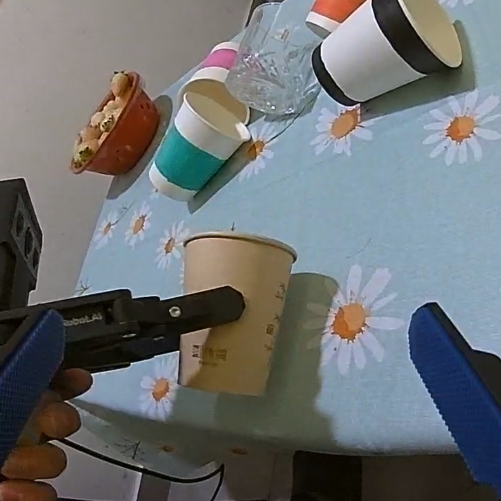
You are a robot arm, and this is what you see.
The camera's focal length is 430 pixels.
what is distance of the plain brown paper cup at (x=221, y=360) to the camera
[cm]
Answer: 21.4
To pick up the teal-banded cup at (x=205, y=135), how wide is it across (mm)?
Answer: 62
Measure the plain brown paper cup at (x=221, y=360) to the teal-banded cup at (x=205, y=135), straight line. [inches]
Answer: 8.7
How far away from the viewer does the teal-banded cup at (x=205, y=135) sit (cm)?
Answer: 38.6
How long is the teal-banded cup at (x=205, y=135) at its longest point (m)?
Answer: 0.106
